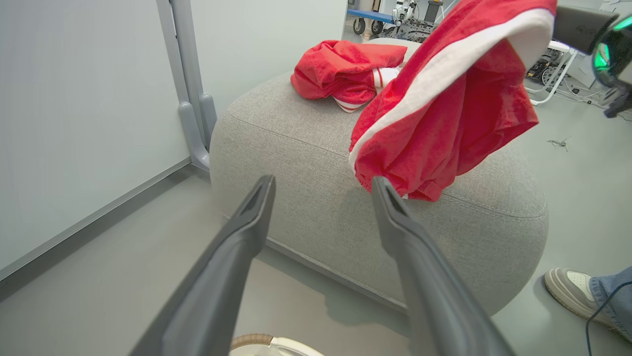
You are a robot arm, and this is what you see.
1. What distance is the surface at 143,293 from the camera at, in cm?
43.5
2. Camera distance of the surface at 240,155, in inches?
15.1
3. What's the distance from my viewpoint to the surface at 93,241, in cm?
49.8
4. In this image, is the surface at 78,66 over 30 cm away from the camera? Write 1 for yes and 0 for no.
1
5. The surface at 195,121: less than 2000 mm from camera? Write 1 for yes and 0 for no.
1
